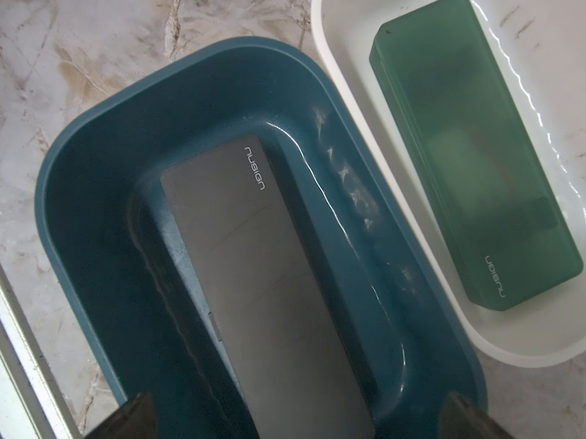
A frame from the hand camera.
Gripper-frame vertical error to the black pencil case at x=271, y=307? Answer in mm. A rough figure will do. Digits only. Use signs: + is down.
35
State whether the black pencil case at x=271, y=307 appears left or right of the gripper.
left
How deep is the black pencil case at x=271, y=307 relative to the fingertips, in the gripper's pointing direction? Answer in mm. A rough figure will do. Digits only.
91
